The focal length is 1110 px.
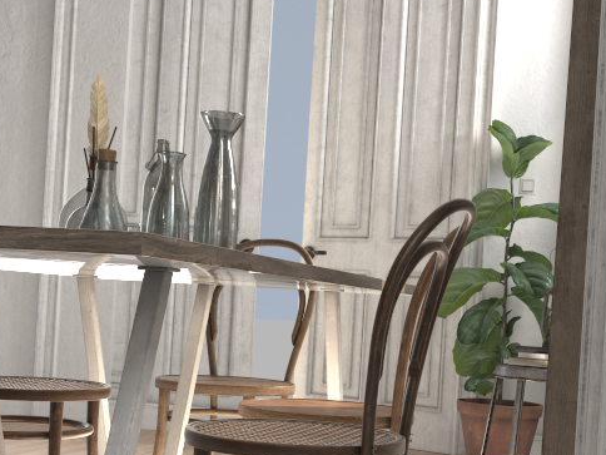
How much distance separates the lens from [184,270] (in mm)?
1976

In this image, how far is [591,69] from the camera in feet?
6.75

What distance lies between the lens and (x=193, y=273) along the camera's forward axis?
223 centimetres

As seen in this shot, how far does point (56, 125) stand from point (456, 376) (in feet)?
8.32

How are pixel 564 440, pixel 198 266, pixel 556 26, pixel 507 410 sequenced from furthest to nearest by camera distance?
1. pixel 556 26
2. pixel 507 410
3. pixel 564 440
4. pixel 198 266

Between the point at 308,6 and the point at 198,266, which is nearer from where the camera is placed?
the point at 198,266

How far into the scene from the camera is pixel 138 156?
237 inches

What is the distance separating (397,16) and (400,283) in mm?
4094

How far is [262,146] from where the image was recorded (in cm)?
583

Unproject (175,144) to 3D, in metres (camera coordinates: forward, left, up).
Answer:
(5.95, 0.67, 0.43)

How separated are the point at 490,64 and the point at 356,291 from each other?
2.57 m

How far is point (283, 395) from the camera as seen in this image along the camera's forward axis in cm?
335

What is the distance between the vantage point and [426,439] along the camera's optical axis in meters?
5.52

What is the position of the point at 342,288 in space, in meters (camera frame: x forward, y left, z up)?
(2.96, -0.11, -0.16)

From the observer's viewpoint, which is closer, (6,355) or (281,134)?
(6,355)

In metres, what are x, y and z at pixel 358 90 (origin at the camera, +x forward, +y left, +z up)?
(6.02, -0.30, 0.73)

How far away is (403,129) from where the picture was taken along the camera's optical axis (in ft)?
19.1

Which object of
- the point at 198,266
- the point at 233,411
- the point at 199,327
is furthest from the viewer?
the point at 233,411

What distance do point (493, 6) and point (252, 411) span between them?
135 inches

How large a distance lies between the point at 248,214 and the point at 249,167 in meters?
0.25

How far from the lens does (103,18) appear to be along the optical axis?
20.0ft

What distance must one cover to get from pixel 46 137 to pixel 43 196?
1.05ft

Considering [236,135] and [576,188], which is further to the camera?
[236,135]
